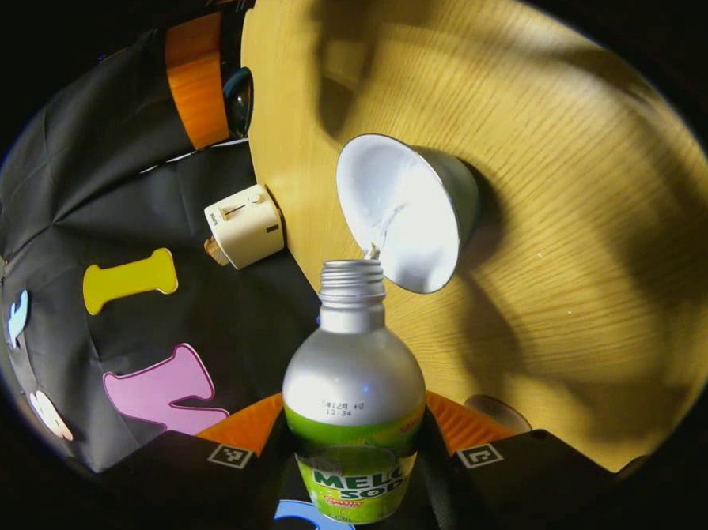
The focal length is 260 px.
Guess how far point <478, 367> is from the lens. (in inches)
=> 7.9
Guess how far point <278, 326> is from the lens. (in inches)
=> 21.8
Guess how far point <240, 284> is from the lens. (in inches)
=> 23.2
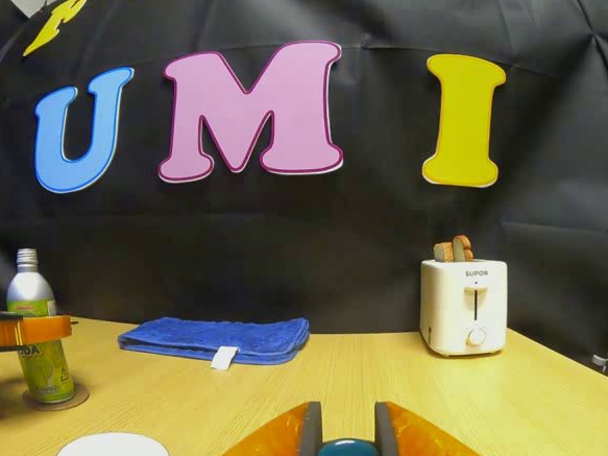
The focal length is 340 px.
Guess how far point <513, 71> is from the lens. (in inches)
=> 21.0
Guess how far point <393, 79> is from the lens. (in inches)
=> 23.3
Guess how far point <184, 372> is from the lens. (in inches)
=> 18.1
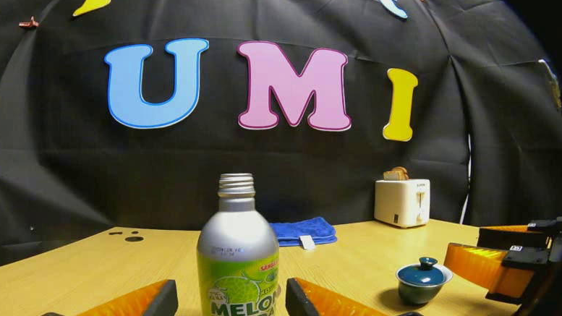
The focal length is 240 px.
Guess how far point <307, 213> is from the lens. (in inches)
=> 28.3
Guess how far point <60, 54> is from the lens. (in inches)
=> 17.1
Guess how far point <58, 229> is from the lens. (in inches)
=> 17.1
